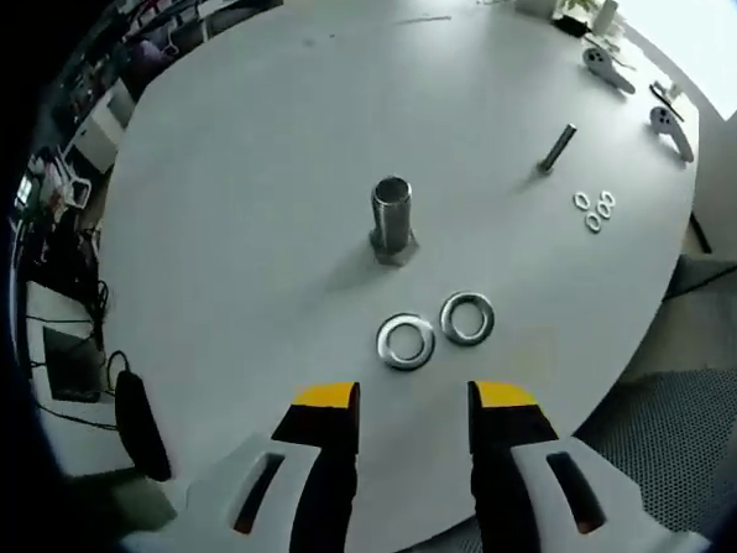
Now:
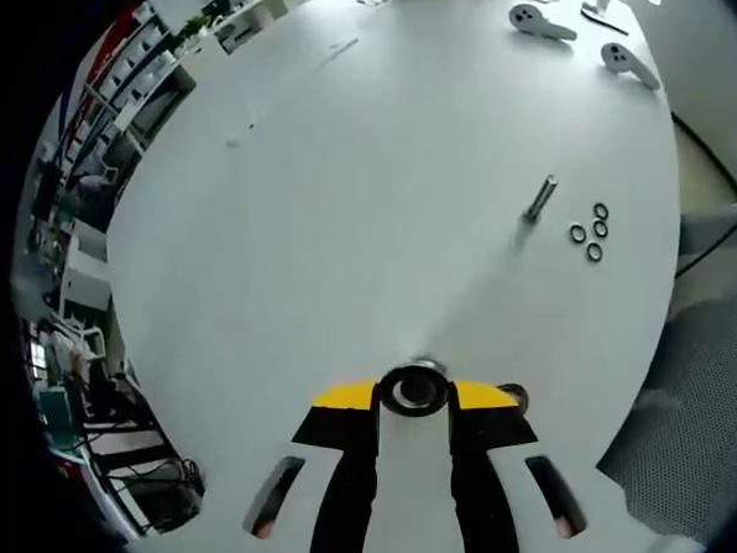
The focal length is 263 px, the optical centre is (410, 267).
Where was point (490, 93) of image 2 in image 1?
[541, 88]
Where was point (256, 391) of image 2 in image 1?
[213, 220]
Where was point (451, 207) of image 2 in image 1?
[476, 134]
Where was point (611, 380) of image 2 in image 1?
[584, 357]
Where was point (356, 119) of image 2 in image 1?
[423, 59]
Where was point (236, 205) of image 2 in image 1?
[289, 80]
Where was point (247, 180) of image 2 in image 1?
[309, 67]
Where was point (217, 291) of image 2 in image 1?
[232, 132]
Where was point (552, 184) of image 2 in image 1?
[570, 129]
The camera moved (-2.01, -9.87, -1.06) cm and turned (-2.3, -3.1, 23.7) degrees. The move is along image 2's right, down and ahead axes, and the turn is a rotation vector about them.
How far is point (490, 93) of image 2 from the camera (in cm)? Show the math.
In image 1: (541, 88)
Lens distortion: too large to triangulate
Estimated depth ≈ 25.6 cm
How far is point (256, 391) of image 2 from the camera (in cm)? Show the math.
In image 1: (213, 220)
Lens distortion: too large to triangulate
Estimated depth ≈ 20.5 cm
